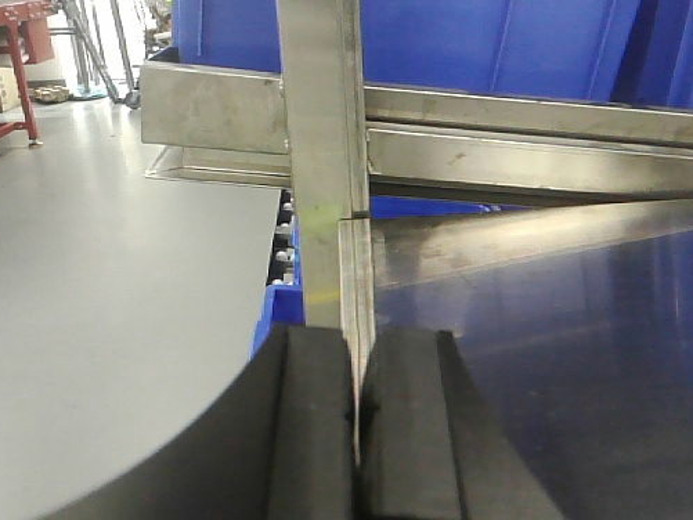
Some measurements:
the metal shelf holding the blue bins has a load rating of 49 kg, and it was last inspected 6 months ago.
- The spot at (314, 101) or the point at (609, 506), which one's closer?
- the point at (609, 506)
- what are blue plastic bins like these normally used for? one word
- storage
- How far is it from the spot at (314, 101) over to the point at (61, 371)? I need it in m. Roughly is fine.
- 1.39 m
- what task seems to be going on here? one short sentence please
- a gripper is reaching in close to a metal rack that holds blue bins.
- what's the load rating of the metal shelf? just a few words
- 49 kg
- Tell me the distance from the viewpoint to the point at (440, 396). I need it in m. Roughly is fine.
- 0.10 m
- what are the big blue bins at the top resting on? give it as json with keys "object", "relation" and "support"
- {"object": "blue bins", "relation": "on", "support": "metal shelf"}
